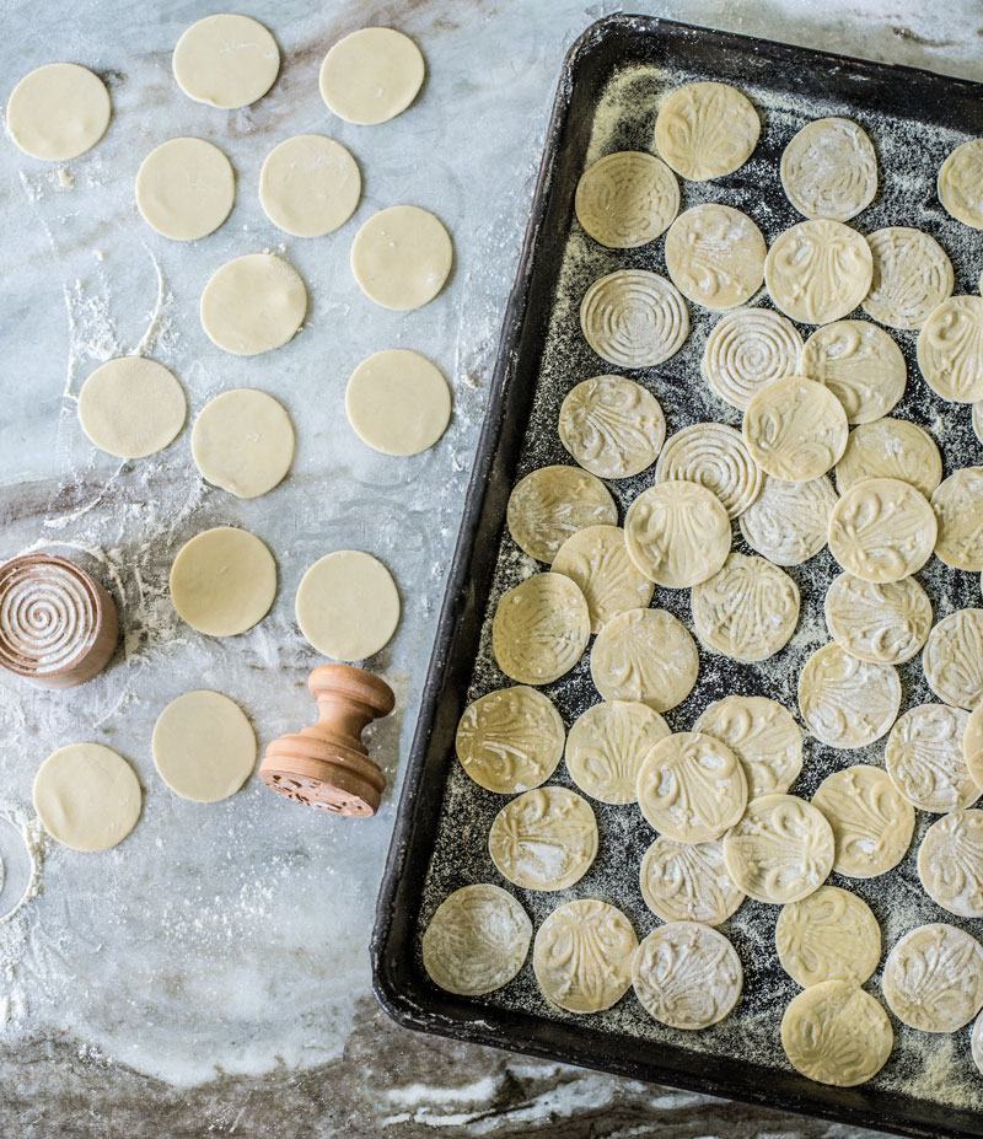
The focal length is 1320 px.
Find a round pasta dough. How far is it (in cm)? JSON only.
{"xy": [476, 940], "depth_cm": 61.3}
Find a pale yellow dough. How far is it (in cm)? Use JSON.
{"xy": [203, 746], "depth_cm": 64.2}
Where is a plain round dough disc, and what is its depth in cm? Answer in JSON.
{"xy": [348, 605], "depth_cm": 64.2}
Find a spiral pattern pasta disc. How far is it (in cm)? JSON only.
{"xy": [634, 318], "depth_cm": 61.9}
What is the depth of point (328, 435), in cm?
64.8
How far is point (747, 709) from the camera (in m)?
0.613
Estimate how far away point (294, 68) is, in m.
0.652
